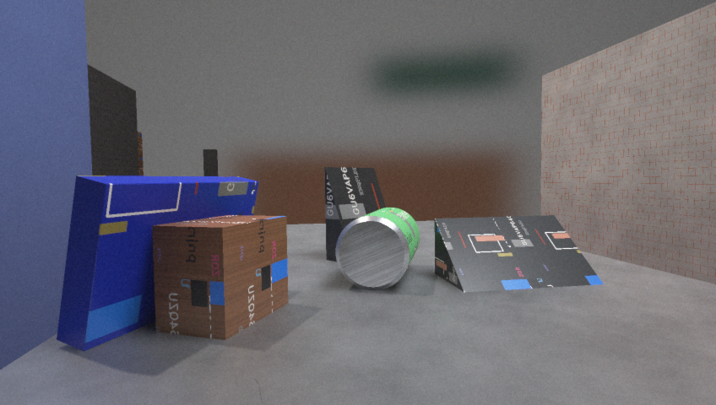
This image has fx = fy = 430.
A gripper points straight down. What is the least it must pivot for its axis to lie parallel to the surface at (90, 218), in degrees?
0 degrees
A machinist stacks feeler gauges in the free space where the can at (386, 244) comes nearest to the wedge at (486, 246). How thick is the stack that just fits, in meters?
0.018m
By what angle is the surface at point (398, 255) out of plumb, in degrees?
0 degrees
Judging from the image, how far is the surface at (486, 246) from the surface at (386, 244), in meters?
0.110m
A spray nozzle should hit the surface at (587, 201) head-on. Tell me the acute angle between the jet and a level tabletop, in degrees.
0 degrees
